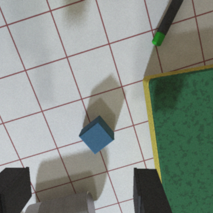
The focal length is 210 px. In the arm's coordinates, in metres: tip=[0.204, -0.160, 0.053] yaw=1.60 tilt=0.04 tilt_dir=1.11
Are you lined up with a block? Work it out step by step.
Block: pixel (96, 134)
Spot straight below the gripper: (91, 145)
Offset right in the picture: about 0.006 m
Offset up in the picture: about 0.016 m
Picture right, in the arm's axes = (cos(yaw), sin(yaw)) = (cos(1.60), sin(1.60)) = (-0.029, 1.000)
Picture up, in the arm's axes = (-sin(yaw), cos(yaw)) = (-1.000, -0.029)
Move = offset right * picture right + offset up * picture up = 0.006 * (-0.029, 1.000) + 0.016 * (-1.000, -0.029) = (-0.016, 0.006) m
Target = tip + move = (0.204, -0.160) + (-0.016, 0.006) = (0.188, -0.154) m
Distance to move = sqrt((-0.016)^2 + 0.006^2) = 0.017 m
Lined up (within 0.02 m)? 0.017 < 0.02, so yes
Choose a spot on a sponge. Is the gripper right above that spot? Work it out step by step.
Sponge: pixel (210, 138)
Spot straight below the gripper: (91, 145)
Offset right in the picture: about 0.081 m
Offset up in the picture: about 0.018 m
Picture right, in the arm's axes = (cos(yaw), sin(yaw)) = (cos(1.60), sin(1.60)) = (-0.029, 1.000)
Picture up, in the arm's axes = (-sin(yaw), cos(yaw)) = (-1.000, -0.029)
Move = offset right * picture right + offset up * picture up = 0.081 * (-0.029, 1.000) + 0.018 * (-1.000, -0.029) = (-0.020, 0.080) m
Target = tip + move = (0.204, -0.160) + (-0.020, 0.080) = (0.184, -0.080) m
Distance to move = sqrt((-0.020)^2 + 0.080^2) = 0.082 m
Lined up (within 0.02 m)? 0.082 >= 0.02, so no
